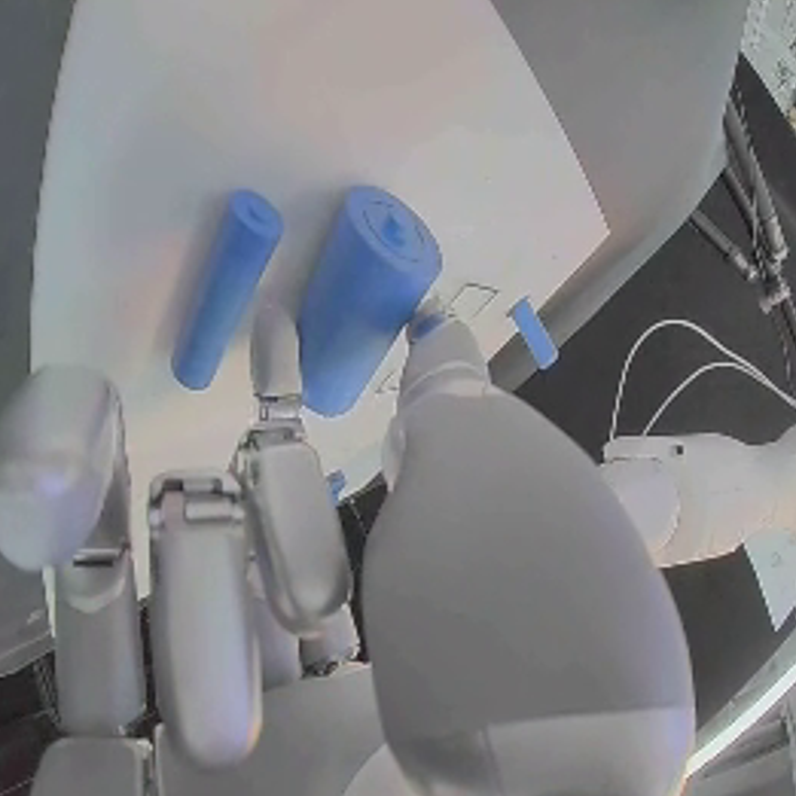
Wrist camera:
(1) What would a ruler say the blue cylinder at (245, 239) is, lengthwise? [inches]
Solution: around 2.1 in
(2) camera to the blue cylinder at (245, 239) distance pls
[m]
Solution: around 0.094 m
